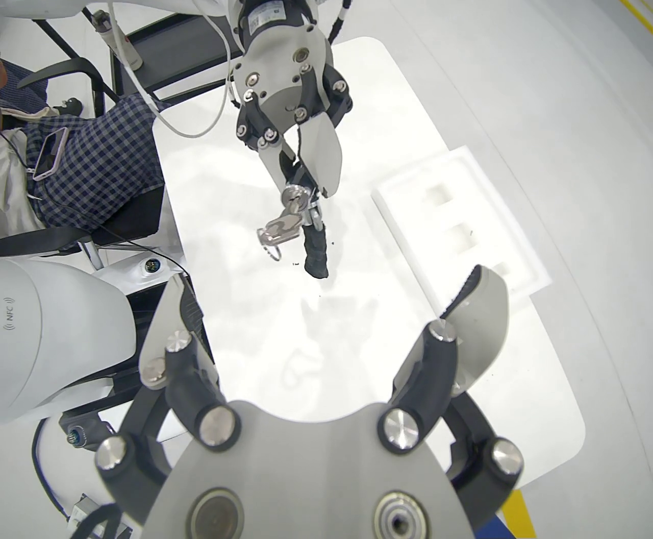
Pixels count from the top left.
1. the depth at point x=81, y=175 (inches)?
21.7
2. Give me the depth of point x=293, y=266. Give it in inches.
19.2
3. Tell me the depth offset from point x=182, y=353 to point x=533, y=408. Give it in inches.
13.0
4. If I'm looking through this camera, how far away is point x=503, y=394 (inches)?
16.5
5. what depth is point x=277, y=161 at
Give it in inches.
7.0
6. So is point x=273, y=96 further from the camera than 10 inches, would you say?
No.
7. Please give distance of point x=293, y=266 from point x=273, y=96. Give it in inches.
13.4
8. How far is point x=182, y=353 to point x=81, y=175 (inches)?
29.0
